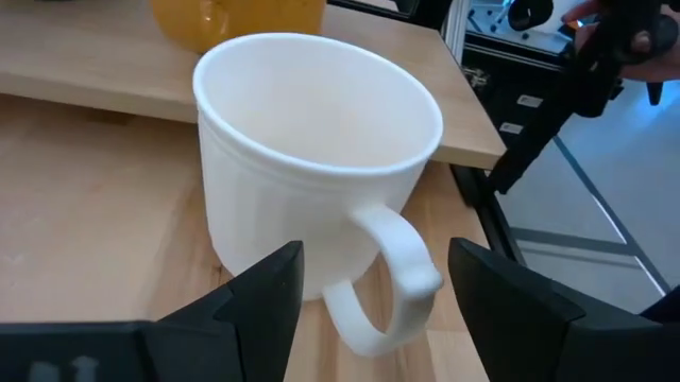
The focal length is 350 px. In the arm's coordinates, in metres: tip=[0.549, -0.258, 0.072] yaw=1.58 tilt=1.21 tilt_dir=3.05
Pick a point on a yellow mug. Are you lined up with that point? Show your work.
Yellow mug: pixel (199, 22)
Spot straight below the gripper: (328, 344)
Error right in the image ≈ -0.086 m
Error up in the image ≈ 0.106 m
Image right, in the arm's axes = (cos(yaw), sin(yaw)) = (cos(1.58), sin(1.58)) = (-0.009, 1.000)
Image up, in the arm's axes = (-sin(yaw), cos(yaw)) = (-1.000, -0.009)
Move = error right × image right + error up × image up = -0.086 × (-0.009, 1.000) + 0.106 × (-1.000, -0.009) = (-0.105, -0.087) m
Target = tip + move = (0.549, -0.258) + (-0.105, -0.087) = (0.444, -0.345) m
Distance to move = √((-0.105)² + (-0.087)²) = 0.136 m
Lined up (within 0.02 m)? 0.136 ≥ 0.02, so no
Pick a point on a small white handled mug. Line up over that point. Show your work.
Small white handled mug: pixel (320, 118)
Spot straight below the gripper: (328, 344)
Error right in the image ≈ -0.022 m
Error up in the image ≈ 0.071 m
Image right, in the arm's axes = (cos(yaw), sin(yaw)) = (cos(1.58), sin(1.58)) = (-0.009, 1.000)
Image up, in the arm's axes = (-sin(yaw), cos(yaw)) = (-1.000, -0.009)
Move = error right × image right + error up × image up = -0.022 × (-0.009, 1.000) + 0.071 × (-1.000, -0.009) = (-0.071, -0.023) m
Target = tip + move = (0.549, -0.258) + (-0.071, -0.023) = (0.478, -0.281) m
Distance to move = √((-0.071)² + (-0.023)²) = 0.075 m
Lined up to begin with (within 0.02 m)? 0.075 ≥ 0.02, so no
